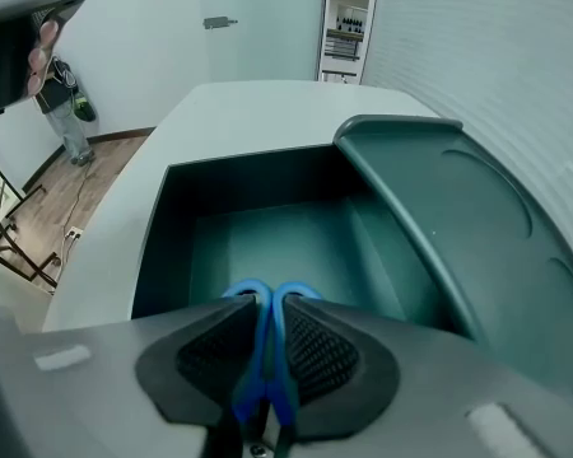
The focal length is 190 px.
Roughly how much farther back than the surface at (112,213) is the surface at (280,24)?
about 847 millimetres
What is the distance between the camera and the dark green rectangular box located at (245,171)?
about 139 millimetres
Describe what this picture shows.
A gripper is held over an open, empty dark green box with its lid tilted to one side, on a white table in a room with a wood-look floor.
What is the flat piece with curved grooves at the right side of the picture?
It looks like a green lid.
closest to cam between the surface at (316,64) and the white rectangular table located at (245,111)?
the white rectangular table located at (245,111)
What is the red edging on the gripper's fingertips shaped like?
The edging is blue, and it's curved.
